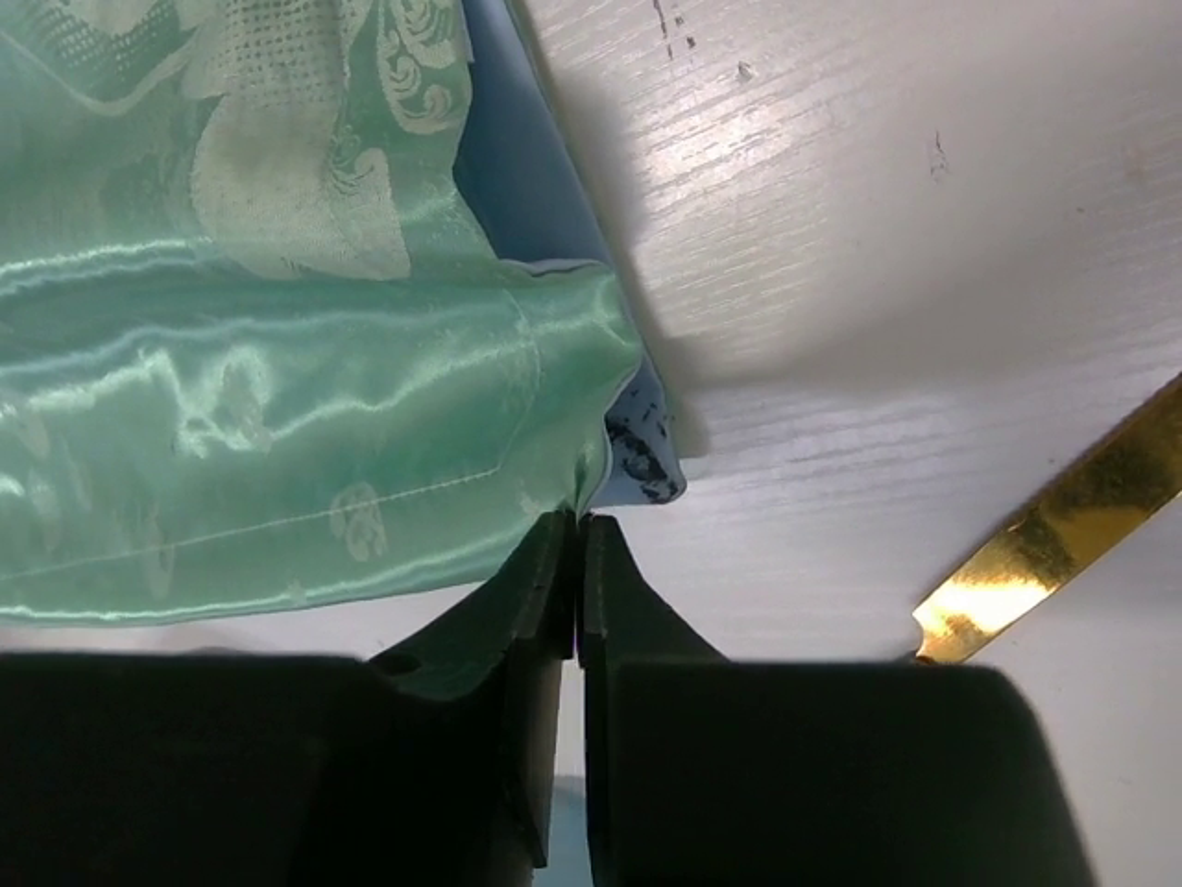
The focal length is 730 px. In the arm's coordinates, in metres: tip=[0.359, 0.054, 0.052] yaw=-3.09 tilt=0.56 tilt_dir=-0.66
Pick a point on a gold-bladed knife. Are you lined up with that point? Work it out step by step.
Gold-bladed knife: at (1127, 479)
Where the gripper would land: (634, 466)
Error right in the image: about 0.096 m
Error up in the image: about 0.016 m
Image right, in the arm's axes = (cos(yaw), sin(yaw)) = (cos(-3.09), sin(-3.09)) = (-0.999, -0.052)
Image up, in the arm's axes = (-sin(yaw), cos(yaw)) = (0.052, -0.999)
Move = error right * image right + error up * image up = 0.096 * (-0.999, -0.052) + 0.016 * (0.052, -0.999) = (-0.095, -0.021) m
Goal = tip + move = (0.359, 0.054) + (-0.095, -0.021) = (0.264, 0.033) m
Distance to move = sqrt((-0.095)^2 + (-0.021)^2) = 0.097 m
Lined up (within 0.02 m)? 0.097 >= 0.02, so no
